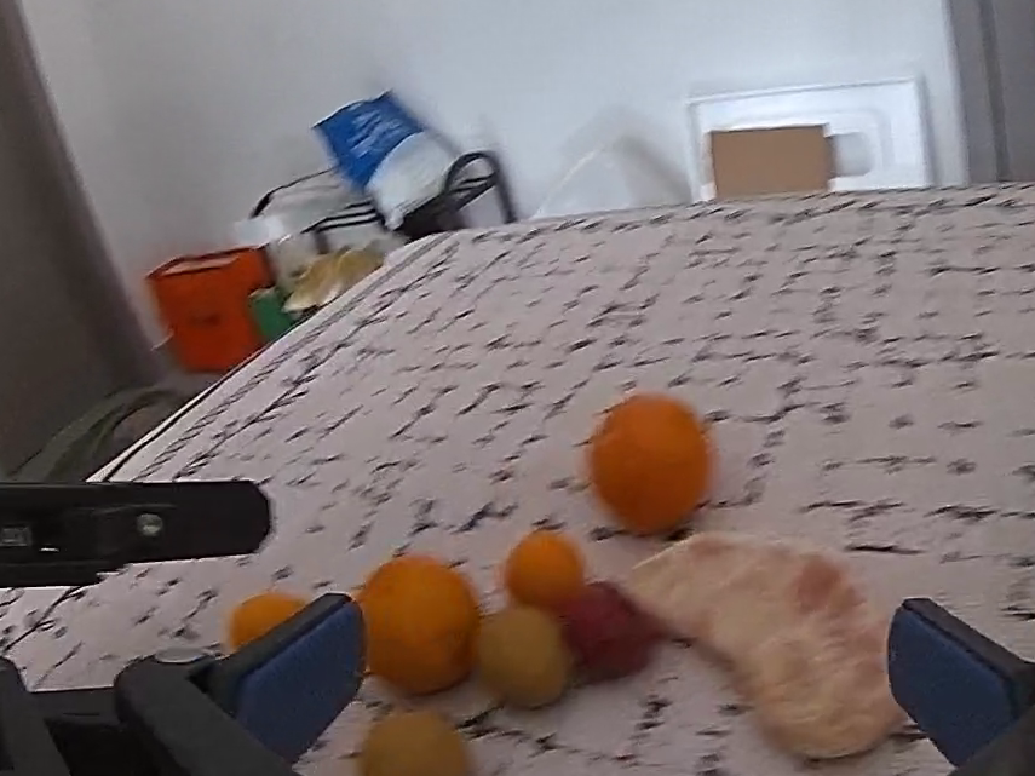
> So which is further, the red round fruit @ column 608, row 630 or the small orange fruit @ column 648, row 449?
small orange fruit
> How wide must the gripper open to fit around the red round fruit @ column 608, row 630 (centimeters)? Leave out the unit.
2.5
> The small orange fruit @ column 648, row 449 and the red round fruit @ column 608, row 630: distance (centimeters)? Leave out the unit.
6.3
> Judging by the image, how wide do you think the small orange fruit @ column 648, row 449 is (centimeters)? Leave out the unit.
3.9
